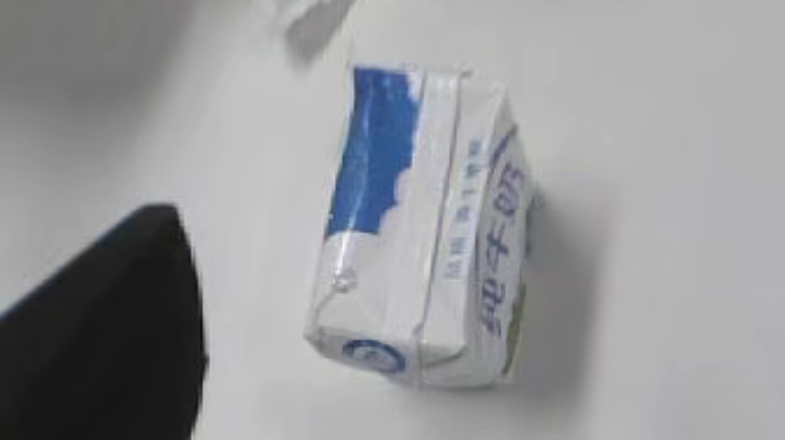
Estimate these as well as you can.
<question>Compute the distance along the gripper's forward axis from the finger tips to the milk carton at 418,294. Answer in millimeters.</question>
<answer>101</answer>
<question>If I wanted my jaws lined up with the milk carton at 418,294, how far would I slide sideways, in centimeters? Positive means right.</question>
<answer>-2.4</answer>
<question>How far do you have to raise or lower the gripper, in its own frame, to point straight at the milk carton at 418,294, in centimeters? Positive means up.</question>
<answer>-7.4</answer>
